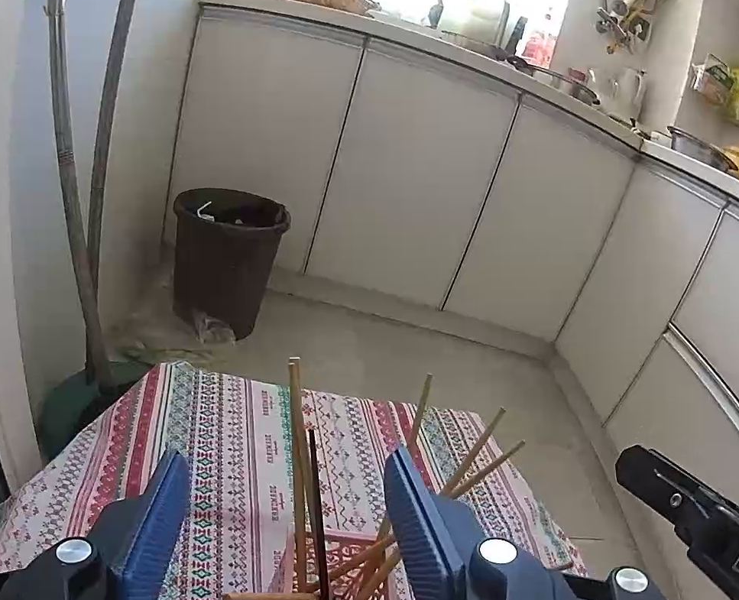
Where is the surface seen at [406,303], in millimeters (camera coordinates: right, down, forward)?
(104, 10, 1336)

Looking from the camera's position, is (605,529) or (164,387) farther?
(605,529)

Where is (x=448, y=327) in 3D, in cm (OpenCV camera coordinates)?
(23.6, 7.8, 138.3)

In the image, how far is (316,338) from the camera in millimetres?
1187

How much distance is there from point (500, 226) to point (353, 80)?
1.748 ft

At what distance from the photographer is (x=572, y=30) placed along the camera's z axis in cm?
146.0

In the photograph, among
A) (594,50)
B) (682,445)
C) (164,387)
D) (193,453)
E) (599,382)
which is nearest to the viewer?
(193,453)

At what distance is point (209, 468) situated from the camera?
1.384ft

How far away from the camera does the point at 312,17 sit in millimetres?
951

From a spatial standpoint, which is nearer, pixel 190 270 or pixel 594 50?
pixel 190 270

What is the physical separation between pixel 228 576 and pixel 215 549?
2.9 centimetres

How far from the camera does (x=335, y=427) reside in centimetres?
53.2

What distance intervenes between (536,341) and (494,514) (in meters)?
1.02

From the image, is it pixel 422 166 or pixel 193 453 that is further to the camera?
pixel 422 166

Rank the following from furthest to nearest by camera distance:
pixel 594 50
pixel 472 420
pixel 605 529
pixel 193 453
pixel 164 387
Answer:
1. pixel 594 50
2. pixel 605 529
3. pixel 472 420
4. pixel 164 387
5. pixel 193 453

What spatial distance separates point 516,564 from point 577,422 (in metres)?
1.33

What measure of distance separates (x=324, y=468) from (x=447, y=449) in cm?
17.2

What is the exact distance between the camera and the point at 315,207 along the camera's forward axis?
46.58 inches

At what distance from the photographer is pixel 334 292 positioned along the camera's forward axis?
1.31 metres

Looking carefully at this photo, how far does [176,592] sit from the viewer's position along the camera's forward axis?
11.84 inches

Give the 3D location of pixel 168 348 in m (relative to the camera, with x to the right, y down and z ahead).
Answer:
(-0.414, 0.096, 0.910)

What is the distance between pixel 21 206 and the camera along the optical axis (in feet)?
1.46

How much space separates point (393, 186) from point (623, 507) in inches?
38.66
